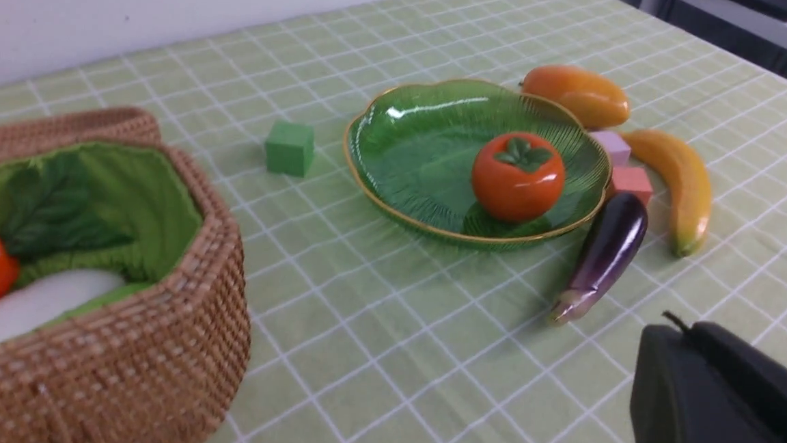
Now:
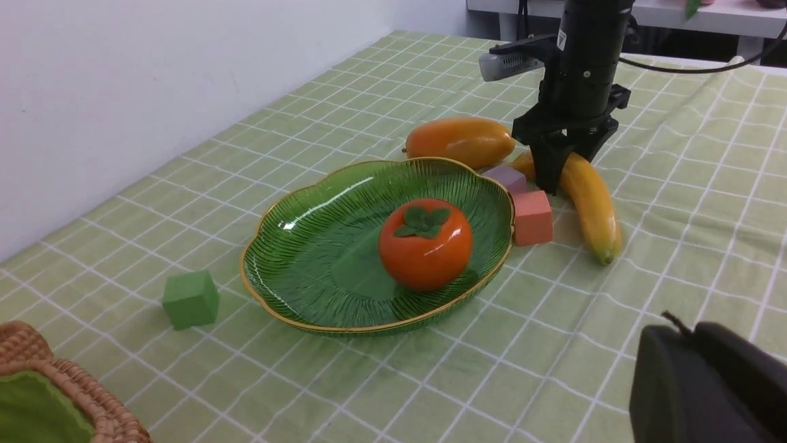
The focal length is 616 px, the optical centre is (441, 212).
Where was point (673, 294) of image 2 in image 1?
[737, 312]
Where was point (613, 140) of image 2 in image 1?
[731, 148]
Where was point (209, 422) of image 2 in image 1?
[276, 260]
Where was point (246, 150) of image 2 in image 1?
[371, 32]
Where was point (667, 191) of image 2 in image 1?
[770, 217]
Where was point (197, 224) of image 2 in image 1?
[309, 83]
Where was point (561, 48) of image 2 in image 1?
moved
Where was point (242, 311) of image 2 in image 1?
[330, 176]
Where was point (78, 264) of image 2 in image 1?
[194, 80]
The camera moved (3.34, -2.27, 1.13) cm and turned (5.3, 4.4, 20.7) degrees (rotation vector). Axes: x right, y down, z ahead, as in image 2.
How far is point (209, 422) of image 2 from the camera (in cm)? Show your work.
Match in image 1: (276, 260)
Lens distortion: small
With the camera's turn undone = (276, 260) rotated by (-5.3, -4.4, -20.7) degrees = (261, 385)
Disparity in x = 261 − 209 = 52 px
Pixels from centre = 261 − 441 = -180 px
Depth = (focal length × move right − pixels from centre × move ahead) ÷ disparity = (616 × 3.34 − (-180) × 1.13) ÷ 52 = (2057.44 − (-203.4)) ÷ 52 = 2260.84 ÷ 52 = 43.5 cm
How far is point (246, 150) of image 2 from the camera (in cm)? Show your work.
Match in image 1: (371, 32)
Lens distortion: small
With the camera's turn undone = (371, 32) rotated by (-5.3, -4.4, -20.7) degrees = (276, 133)
Disparity in x = 276 − 246 = 30 px
Pixels from centre = 276 − 441 = -165 px
Depth = (focal length × move right − pixels from centre × move ahead) ÷ disparity = (616 × 3.34 − (-165) × 1.13) ÷ 30 = (2057.44 − (-186.45)) ÷ 30 = 2243.89 ÷ 30 = 74.8 cm
